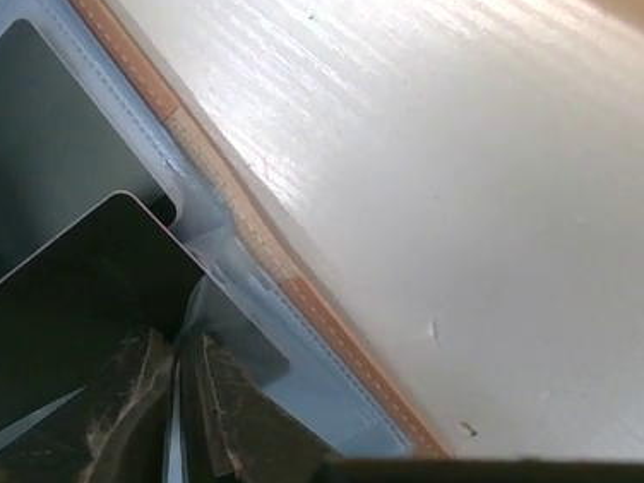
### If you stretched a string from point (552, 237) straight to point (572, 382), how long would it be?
3.0 cm

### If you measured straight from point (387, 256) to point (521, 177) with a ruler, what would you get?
approx 3.0 cm

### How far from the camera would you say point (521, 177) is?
Maybe 15.3 cm.

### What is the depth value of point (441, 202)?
Close to 15.6 cm.

